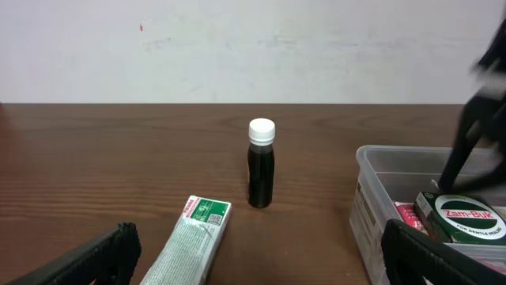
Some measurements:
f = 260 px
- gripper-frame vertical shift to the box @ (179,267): Down by 12.8 centimeters
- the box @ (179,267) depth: 22.9 centimeters
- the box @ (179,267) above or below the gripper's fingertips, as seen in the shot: Below
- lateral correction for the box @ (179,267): Left by 6.8 centimeters
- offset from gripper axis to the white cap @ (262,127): Right by 0.7 centimeters, down by 3.8 centimeters
